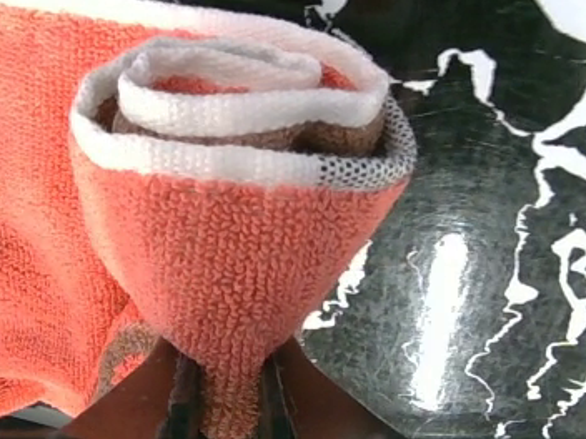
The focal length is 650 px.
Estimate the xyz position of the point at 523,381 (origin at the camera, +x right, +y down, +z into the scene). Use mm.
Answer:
(61, 44, 178)

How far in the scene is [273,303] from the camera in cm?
10.2

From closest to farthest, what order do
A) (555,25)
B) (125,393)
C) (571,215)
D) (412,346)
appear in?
1. (125,393)
2. (555,25)
3. (571,215)
4. (412,346)

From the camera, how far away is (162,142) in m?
0.089

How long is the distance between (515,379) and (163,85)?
0.418 feet

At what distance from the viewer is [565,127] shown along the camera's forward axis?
0.130 m

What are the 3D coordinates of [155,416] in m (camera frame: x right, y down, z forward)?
(-0.018, 0.026, 0.084)

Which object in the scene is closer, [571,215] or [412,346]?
[571,215]

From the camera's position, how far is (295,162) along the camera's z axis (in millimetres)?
90

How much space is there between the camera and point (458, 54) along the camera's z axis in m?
0.126

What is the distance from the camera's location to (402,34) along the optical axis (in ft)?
0.412

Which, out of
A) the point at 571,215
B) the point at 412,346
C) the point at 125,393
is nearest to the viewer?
the point at 125,393

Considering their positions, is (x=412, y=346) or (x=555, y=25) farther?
(x=412, y=346)

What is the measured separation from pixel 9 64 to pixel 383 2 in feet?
0.263

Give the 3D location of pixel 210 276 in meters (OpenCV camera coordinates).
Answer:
(-0.013, 0.009, 0.098)

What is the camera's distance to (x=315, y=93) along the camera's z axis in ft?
0.316

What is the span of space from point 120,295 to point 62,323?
0.025m

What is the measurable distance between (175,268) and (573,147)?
83mm

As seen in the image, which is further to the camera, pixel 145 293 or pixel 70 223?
pixel 70 223

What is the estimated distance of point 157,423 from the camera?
8.2cm

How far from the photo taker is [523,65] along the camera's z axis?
124 millimetres

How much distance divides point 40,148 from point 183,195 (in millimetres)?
73

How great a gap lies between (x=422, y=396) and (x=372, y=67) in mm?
117
